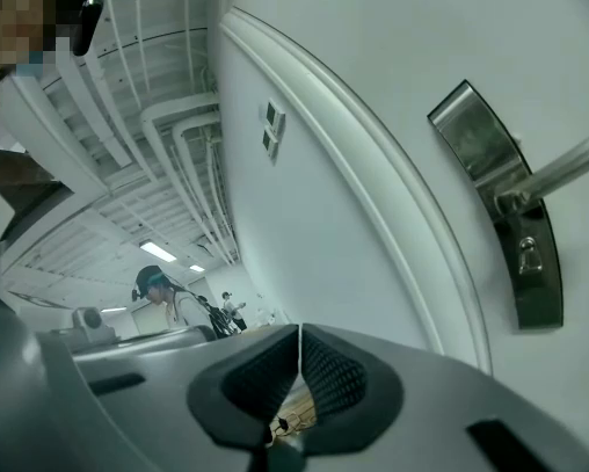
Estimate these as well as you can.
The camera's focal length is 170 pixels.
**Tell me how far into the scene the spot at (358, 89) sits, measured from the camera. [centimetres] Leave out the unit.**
22.6

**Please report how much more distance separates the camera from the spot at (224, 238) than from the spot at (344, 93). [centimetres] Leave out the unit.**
279.5

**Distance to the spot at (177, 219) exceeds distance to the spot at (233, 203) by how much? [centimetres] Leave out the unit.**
46.5

